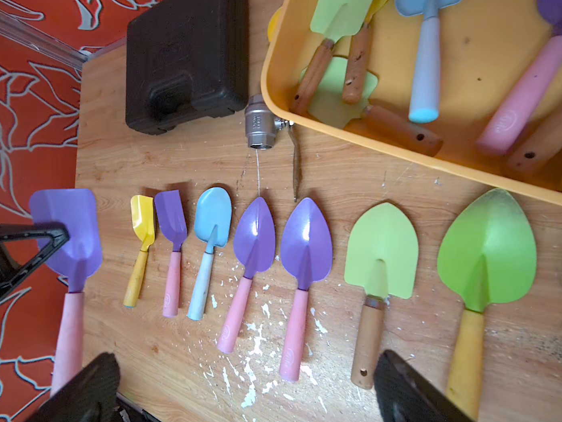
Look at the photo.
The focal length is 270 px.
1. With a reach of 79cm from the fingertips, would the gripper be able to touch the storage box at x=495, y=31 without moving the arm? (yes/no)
yes
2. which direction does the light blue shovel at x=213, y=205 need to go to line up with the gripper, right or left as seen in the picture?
right
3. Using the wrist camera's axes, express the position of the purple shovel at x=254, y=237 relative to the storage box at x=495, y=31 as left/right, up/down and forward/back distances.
23.5cm left / 20.0cm down / 13.1cm forward
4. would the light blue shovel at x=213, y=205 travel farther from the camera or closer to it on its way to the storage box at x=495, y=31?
closer
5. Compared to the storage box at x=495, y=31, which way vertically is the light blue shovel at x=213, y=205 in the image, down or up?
down
